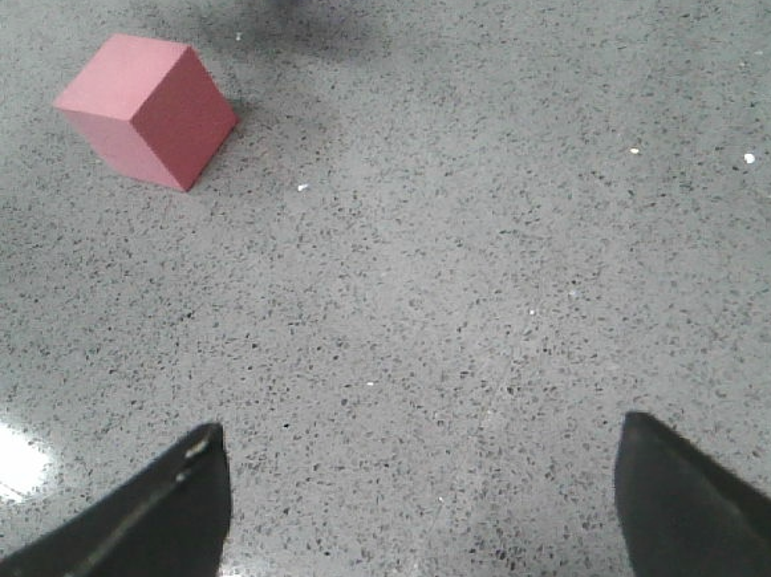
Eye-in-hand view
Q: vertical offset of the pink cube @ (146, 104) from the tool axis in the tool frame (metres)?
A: 0.040 up
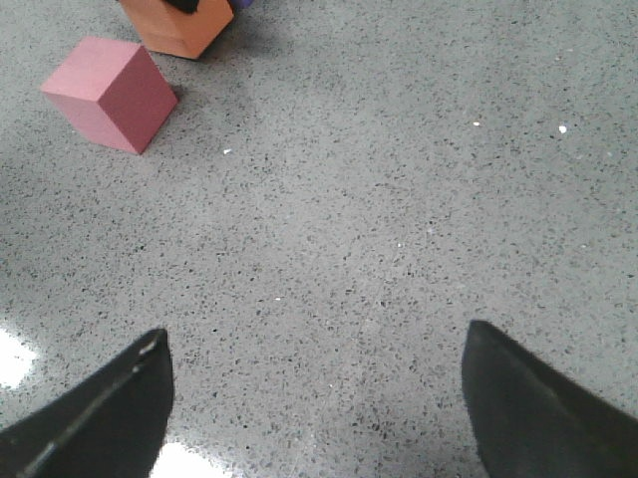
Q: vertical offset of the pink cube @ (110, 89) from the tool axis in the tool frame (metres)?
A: 0.040 up
